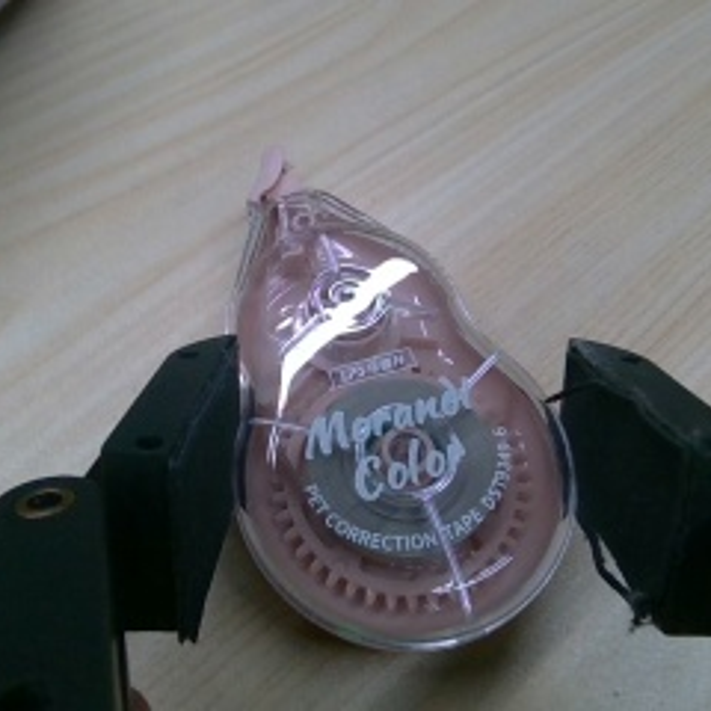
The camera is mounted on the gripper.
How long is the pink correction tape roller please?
6.2 cm

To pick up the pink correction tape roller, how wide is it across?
4.2 cm

